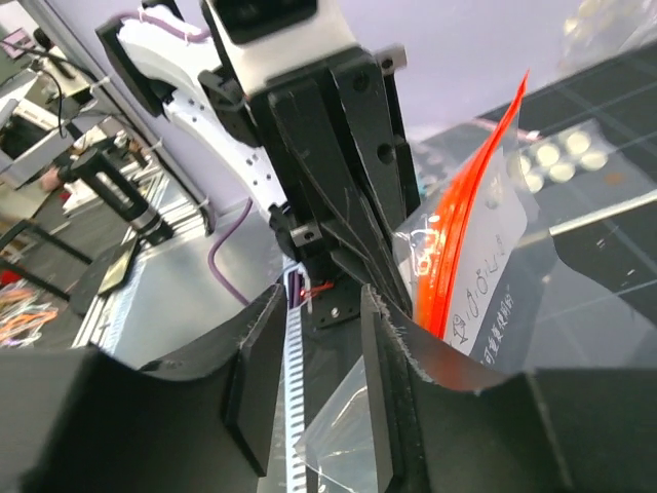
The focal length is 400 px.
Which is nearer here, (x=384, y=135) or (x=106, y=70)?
(x=384, y=135)

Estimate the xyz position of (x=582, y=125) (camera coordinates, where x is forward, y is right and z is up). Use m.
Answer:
(0.569, 0.361, 0.172)

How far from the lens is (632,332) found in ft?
1.227

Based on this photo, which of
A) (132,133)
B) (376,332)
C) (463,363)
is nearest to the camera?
(463,363)

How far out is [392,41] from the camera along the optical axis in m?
0.678

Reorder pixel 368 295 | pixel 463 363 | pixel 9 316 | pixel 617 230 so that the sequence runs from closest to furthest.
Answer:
pixel 463 363 < pixel 368 295 < pixel 617 230 < pixel 9 316

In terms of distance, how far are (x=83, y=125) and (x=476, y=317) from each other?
0.744m

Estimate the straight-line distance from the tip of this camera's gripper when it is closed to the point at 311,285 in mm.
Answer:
440

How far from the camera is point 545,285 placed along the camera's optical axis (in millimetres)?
445

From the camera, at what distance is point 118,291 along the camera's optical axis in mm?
836

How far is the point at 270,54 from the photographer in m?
0.175

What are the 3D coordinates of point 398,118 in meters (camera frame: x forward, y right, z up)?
(0.206, 0.035, 0.065)

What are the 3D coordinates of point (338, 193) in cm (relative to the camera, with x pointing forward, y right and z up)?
(17.9, 0.4, 2.3)

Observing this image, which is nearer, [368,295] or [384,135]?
[368,295]

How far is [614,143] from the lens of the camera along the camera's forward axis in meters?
0.542

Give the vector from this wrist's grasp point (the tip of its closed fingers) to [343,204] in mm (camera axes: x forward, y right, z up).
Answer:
(30, 9, 36)

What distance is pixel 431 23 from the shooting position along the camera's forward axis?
663 mm

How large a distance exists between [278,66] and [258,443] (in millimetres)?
150

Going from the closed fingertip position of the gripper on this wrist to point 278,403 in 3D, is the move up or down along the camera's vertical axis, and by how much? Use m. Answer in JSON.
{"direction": "down", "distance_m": 0.172}

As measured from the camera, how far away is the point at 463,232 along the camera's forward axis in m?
0.151

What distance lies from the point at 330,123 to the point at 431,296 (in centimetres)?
8.4

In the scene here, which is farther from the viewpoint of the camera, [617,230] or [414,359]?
[617,230]

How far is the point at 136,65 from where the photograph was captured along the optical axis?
0.446m

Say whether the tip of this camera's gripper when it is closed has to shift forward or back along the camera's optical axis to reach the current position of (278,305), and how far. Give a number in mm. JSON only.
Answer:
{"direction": "back", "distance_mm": 21}

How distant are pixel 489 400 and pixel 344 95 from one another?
0.152 m

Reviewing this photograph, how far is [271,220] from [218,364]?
17.05 inches

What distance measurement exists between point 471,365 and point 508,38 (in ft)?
2.529
